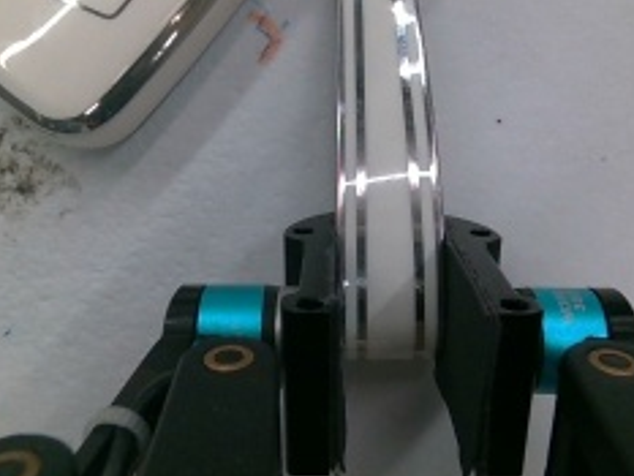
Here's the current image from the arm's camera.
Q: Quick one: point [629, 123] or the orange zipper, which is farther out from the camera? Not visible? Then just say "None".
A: None
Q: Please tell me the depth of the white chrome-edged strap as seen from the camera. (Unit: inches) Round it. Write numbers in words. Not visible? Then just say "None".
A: Four inches.
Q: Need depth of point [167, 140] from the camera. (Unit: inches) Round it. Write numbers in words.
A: Five inches.
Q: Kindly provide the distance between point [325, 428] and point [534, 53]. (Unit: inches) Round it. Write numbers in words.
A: Three inches.
